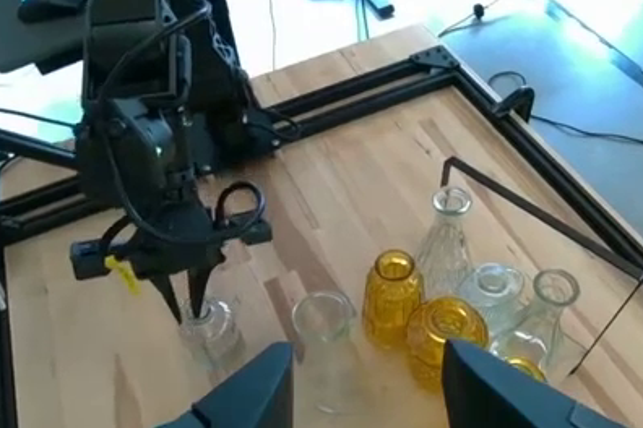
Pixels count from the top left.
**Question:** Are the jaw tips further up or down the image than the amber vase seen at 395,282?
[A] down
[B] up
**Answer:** A

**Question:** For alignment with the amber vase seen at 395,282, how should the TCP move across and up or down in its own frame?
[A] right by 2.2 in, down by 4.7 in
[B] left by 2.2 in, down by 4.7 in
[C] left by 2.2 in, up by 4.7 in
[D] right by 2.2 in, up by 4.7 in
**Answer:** A

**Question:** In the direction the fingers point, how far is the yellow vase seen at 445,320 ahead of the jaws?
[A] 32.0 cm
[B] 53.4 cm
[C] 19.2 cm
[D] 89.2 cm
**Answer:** A

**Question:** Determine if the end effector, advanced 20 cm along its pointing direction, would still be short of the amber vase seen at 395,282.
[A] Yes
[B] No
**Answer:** A

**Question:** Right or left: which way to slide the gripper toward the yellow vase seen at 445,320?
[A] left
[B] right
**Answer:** B

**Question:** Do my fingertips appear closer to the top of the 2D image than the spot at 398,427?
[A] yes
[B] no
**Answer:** A

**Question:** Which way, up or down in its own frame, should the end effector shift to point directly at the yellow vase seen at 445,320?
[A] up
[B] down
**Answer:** B

